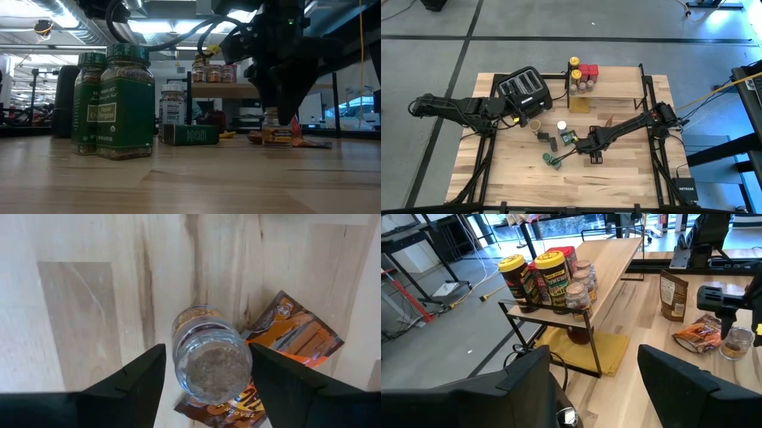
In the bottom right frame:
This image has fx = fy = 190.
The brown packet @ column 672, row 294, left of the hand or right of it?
right
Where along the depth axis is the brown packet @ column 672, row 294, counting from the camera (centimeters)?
44.5 centimeters
